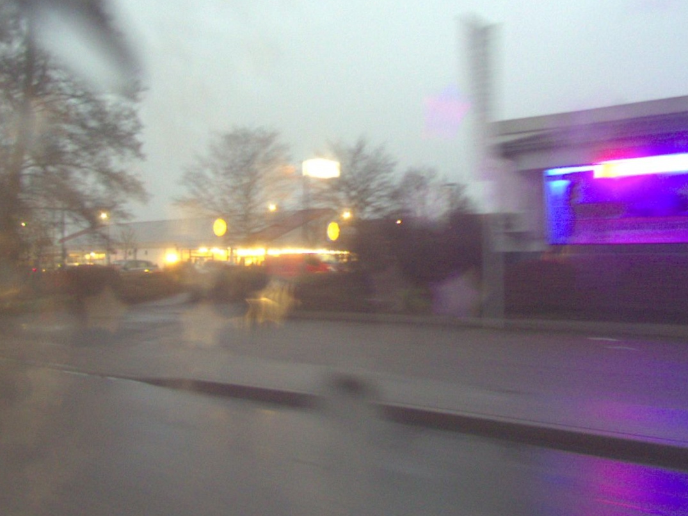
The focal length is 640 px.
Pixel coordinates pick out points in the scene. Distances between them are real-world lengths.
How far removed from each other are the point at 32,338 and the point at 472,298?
30.3 ft

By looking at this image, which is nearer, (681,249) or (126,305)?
(681,249)

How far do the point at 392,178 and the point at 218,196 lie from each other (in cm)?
1094

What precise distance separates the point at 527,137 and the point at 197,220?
1760 centimetres

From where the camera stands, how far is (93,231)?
1989 centimetres

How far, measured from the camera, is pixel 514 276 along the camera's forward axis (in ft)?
45.7

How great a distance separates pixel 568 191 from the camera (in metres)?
18.3

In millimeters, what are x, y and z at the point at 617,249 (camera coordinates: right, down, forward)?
(5566, -179, 14290)

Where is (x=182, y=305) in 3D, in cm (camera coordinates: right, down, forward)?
(-577, 165, 2216)

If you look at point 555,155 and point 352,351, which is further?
point 555,155

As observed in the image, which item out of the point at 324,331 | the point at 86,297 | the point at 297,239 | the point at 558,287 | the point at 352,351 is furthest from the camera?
the point at 86,297

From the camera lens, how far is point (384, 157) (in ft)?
115

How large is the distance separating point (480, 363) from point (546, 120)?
25.8 ft

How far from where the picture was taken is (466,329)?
44.8 feet

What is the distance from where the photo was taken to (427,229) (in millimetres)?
15584

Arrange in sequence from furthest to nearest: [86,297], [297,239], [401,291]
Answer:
[86,297] → [297,239] → [401,291]

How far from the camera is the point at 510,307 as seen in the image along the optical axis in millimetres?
13416

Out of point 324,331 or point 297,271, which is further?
point 297,271

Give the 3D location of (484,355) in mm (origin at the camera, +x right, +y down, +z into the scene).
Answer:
(2150, 1490, 10568)

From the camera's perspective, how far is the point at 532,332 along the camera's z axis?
13.0m

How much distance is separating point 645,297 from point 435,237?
14.9 feet

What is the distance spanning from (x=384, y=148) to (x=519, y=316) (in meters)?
22.0

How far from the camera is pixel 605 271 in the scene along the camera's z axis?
1302 centimetres
